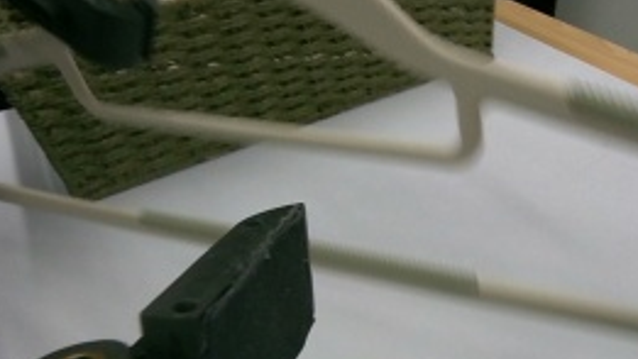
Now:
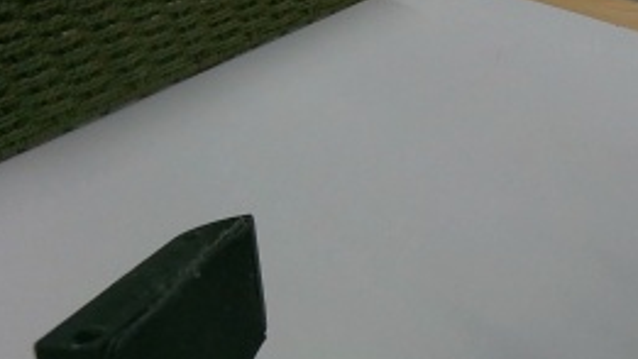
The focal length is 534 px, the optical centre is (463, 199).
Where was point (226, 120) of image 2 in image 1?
[339, 174]
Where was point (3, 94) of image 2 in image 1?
[157, 126]
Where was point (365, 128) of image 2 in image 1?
[468, 204]
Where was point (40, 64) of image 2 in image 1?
[191, 104]
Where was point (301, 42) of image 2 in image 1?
[415, 102]
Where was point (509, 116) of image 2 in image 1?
[610, 214]
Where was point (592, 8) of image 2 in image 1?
out of view
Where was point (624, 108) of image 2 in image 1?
out of view
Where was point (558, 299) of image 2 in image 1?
out of view
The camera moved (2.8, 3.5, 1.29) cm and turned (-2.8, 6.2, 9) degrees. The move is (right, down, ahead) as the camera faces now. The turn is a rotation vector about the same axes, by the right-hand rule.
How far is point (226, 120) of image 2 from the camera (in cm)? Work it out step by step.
Same point in image 1: (339, 174)
Lens distortion: small
Corrected for the turn = (339, 174) rotated by (2.8, -6.2, -9) degrees = (271, 172)
Parallax in y = 172 − 120 = 52 px
Pixels from centre = 172 − 199 = -27 px
Depth = (focal length × move down − pixels from centre × move ahead) ÷ parallax = (534 × 3.5 − (-27) × 1.29) ÷ 52 = (1869 − (-34.83)) ÷ 52 = 1903.83 ÷ 52 = 36.6 cm
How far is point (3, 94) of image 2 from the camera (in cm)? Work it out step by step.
Same point in image 1: (157, 126)
Lens distortion: small
Corrected for the turn = (157, 126) rotated by (2.8, -6.2, -9) degrees = (62, 151)
Parallax in x = 62 − 3 = 59 px
Pixels from centre = 62 − 463 = -401 px
Depth = (focal length × move right − pixels from centre × move ahead) ÷ parallax = (534 × 2.8 − (-401) × 1.29) ÷ 59 = (1495.2 − (-517.29)) ÷ 59 = 2012.49 ÷ 59 = 34.1 cm
